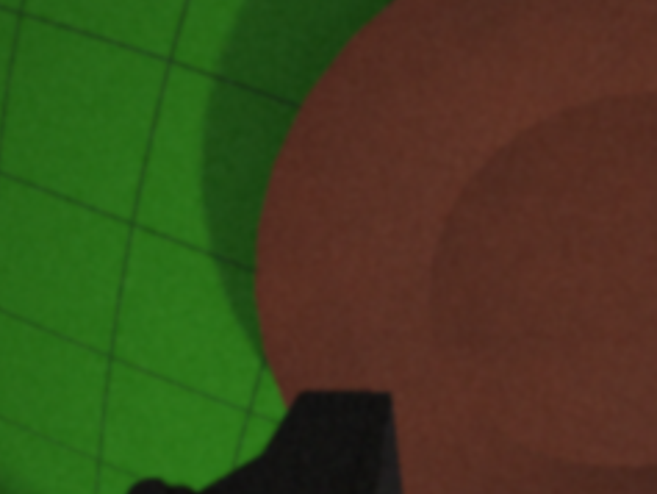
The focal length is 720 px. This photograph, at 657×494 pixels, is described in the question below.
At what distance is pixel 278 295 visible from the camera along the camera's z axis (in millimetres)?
195

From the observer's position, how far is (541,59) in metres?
0.16

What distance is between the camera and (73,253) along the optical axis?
0.23 meters

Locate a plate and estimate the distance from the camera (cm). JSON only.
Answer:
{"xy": [619, 231], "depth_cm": 18.2}

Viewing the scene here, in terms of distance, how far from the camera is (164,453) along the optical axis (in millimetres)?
254

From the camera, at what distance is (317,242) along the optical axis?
19.0cm
